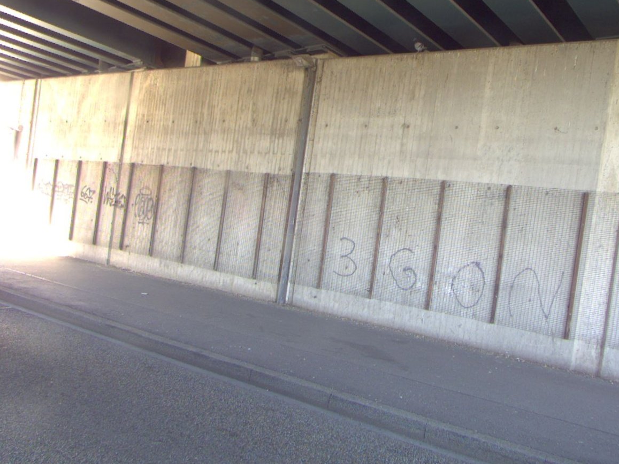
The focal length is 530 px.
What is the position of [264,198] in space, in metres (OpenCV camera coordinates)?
(-0.87, -0.64, 10.40)

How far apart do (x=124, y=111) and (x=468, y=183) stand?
891 centimetres

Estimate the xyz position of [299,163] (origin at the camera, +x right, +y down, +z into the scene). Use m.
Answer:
(-0.16, -1.23, 9.94)

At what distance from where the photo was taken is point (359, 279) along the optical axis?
9071 mm

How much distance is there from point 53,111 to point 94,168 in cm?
266

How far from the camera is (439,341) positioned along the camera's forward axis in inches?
316

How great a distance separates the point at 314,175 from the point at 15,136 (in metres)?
10.7

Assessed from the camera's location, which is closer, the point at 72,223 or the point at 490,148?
the point at 490,148

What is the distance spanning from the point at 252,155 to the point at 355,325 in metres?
4.10

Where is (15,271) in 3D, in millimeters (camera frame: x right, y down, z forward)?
(-5673, 756, 10724)

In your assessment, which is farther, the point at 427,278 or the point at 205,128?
the point at 205,128

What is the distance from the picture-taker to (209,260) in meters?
11.2

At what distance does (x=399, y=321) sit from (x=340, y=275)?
1.37 m

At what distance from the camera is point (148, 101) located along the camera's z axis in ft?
42.0

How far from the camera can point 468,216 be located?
8.04 meters

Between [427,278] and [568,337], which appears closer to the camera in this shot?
[568,337]

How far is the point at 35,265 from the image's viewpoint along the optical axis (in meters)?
11.9

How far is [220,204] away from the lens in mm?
11157

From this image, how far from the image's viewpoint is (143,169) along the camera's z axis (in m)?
12.7

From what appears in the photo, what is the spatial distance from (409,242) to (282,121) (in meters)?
3.56

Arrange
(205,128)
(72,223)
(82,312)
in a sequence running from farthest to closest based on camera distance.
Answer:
(72,223) > (205,128) > (82,312)

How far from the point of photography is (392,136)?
8.90 m

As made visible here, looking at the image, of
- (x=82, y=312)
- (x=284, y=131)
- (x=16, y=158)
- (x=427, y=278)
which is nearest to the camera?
(x=82, y=312)
